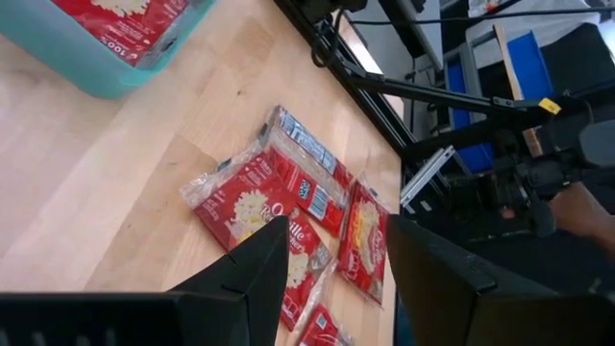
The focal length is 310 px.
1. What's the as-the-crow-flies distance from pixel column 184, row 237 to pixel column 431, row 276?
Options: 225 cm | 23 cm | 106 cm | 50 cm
23 cm
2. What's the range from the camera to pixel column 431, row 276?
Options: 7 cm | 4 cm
7 cm
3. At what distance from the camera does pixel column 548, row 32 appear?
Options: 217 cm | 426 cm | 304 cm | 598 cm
304 cm
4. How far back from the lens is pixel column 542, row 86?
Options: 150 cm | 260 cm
260 cm
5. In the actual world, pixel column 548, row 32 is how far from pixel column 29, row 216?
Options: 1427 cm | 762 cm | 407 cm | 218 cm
407 cm
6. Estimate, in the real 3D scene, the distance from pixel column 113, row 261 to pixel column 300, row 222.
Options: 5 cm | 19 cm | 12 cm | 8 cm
19 cm
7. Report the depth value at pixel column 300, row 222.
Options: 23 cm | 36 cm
36 cm
